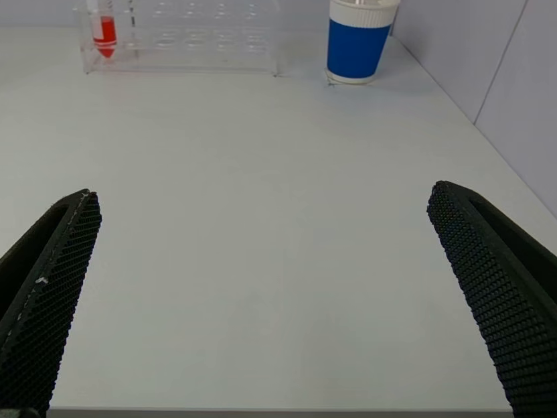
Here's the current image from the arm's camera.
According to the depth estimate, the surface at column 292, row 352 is 9.5 inches from the camera.
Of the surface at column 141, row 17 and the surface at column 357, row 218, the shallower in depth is the surface at column 357, row 218.
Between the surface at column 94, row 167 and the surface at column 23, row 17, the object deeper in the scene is the surface at column 23, row 17.
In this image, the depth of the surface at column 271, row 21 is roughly 26.1 inches.
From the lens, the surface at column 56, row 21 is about 25.0 inches away.
